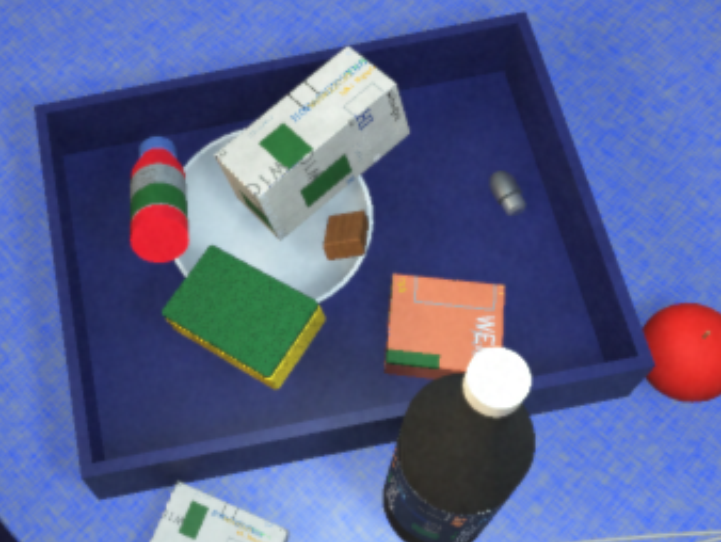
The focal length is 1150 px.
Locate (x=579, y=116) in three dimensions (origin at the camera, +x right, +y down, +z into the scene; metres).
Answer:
(0.181, -0.130, 0.983)

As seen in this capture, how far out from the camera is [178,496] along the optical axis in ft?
2.677

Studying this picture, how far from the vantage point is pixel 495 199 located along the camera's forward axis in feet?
3.075

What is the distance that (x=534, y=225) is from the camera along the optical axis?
3.083 ft

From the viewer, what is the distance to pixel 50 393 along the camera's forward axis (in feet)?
2.855

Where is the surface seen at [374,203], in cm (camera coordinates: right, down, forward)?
(1.1, -5.5, 94.1)

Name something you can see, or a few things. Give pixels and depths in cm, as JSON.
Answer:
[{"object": "box", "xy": [440, 325], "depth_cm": 87.3}, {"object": "bottle", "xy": [459, 453], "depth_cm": 64.2}, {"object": "plug", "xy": [506, 193], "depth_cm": 92.7}]

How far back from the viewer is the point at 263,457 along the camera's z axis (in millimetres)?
828

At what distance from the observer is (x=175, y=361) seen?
0.882 m

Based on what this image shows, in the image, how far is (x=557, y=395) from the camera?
2.769ft

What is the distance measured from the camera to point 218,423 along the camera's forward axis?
2.839 feet
